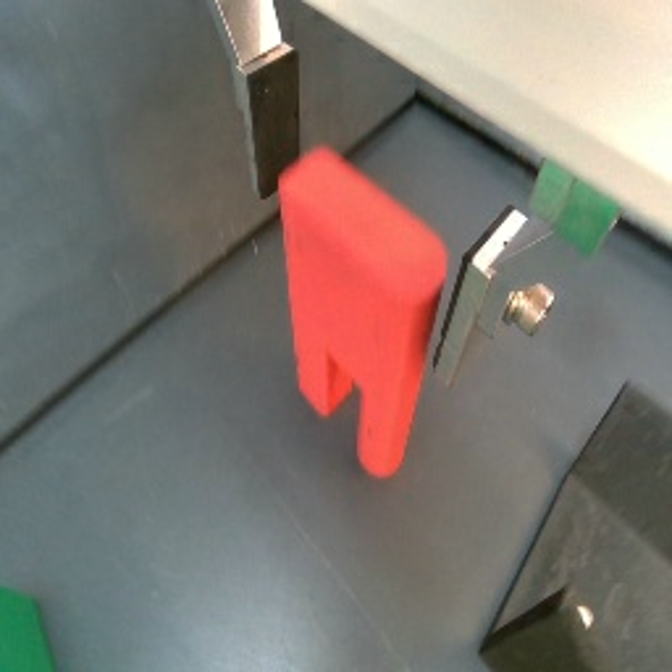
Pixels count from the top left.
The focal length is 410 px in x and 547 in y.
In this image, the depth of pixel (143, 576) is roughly 18.2 cm.
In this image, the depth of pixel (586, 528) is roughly 18.1 cm.
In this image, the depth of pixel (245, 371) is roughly 22.9 cm.
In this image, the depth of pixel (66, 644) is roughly 17.0 cm.
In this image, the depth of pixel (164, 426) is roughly 21.4 cm.
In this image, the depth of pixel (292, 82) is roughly 14.3 cm.
